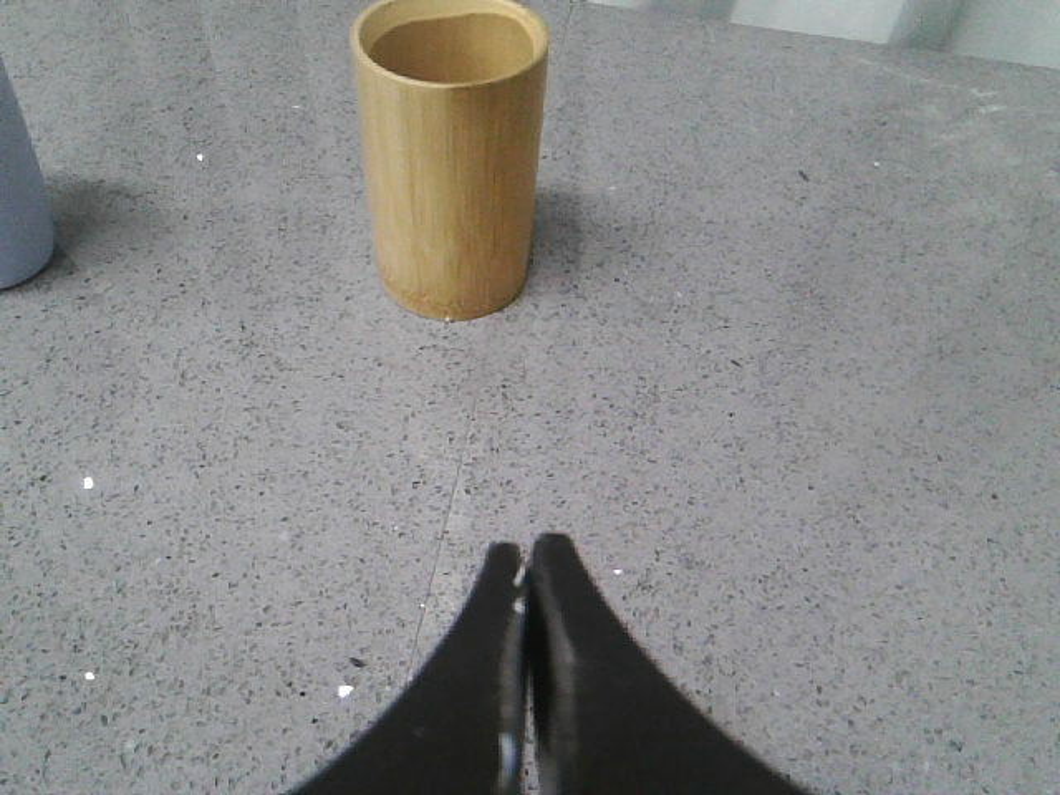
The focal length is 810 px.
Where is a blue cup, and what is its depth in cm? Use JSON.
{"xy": [27, 232], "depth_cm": 38.8}
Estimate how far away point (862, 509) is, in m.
0.357
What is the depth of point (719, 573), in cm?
33.1
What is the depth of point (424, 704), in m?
0.074
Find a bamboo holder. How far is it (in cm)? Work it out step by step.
Location: (451, 70)
Edges: (365, 159), (537, 159)
Span in the image = 537 - 365 = 172 px
Real span: about 7.7 cm
Distance from the camera = focal length * real span / span in the image = 810 * 7.7 / 172 = 36.3 cm
